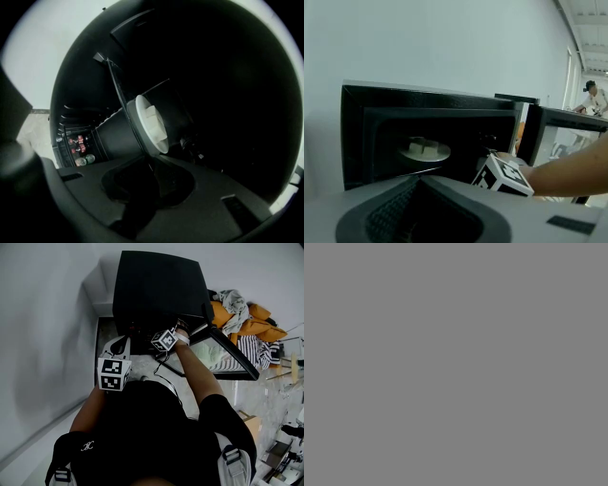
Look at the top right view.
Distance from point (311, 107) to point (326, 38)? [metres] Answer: 0.270m.
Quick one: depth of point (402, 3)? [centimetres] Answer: 47.8cm.
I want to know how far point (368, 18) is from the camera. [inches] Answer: 16.2in.
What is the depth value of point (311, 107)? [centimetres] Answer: 36.8cm.
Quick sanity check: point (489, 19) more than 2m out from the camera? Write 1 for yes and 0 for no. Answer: 0
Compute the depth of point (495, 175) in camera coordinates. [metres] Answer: 0.206m.
